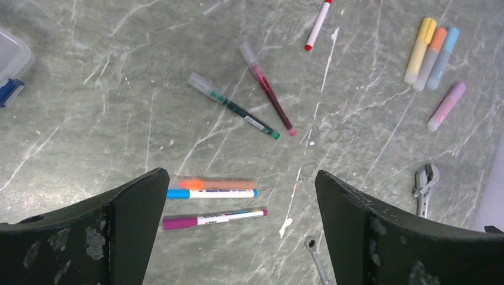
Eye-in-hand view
**The gripper stays where it is. In which sideways direction in the picture should the crimson pen at [267, 89] be moved to line up with it? Return JSON.**
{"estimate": "left"}

**Please indicate whether the gripper jaws are to the right or left of the green pen at [235, 107] in the image. Return JSON.**
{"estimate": "right"}

